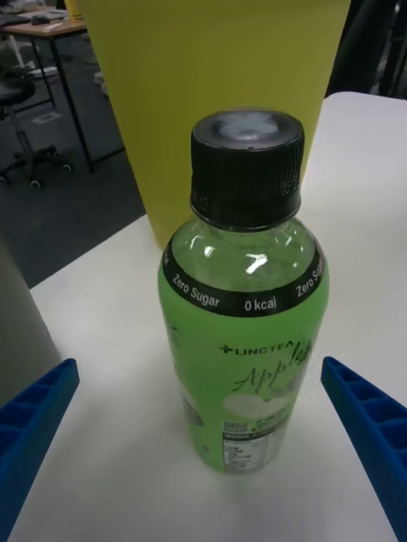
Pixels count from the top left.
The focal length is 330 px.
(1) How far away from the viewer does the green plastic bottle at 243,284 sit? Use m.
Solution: Maybe 0.098 m.
